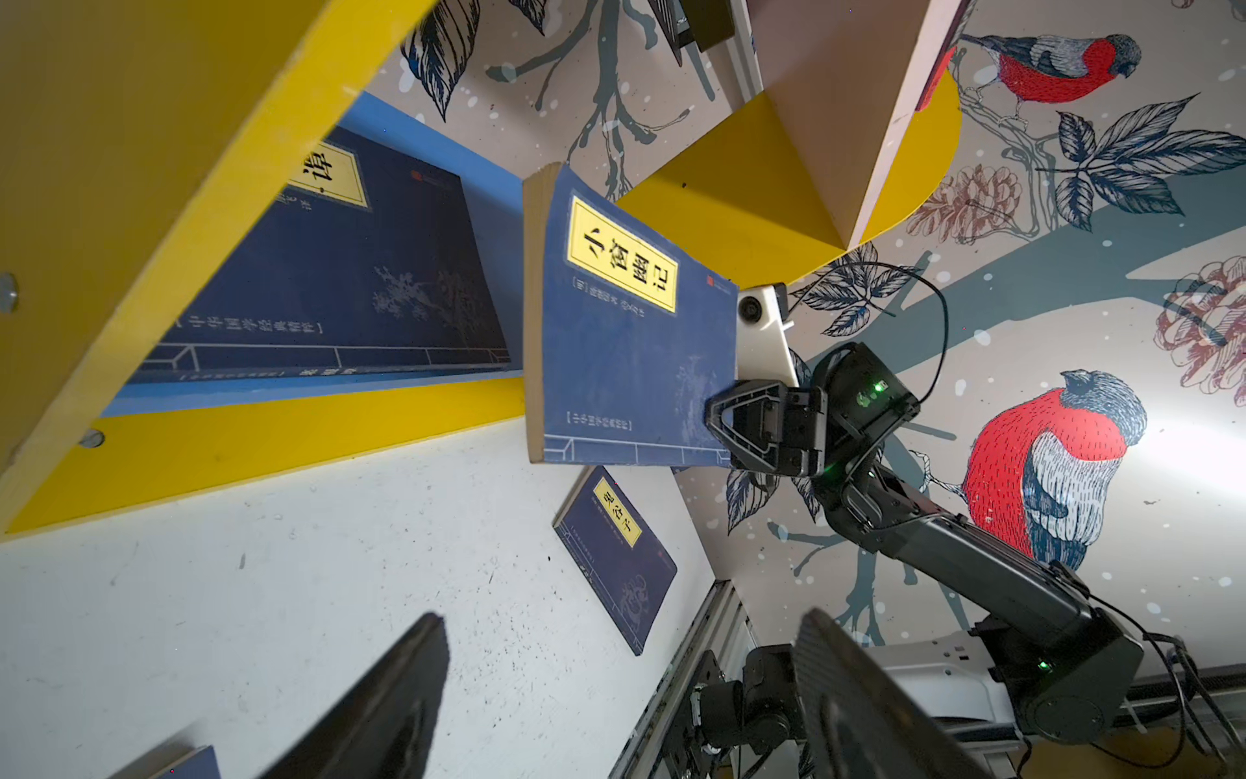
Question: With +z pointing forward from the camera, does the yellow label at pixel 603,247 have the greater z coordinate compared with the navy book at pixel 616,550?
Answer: no

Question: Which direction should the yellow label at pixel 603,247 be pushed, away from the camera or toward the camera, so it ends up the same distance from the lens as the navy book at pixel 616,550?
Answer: away from the camera

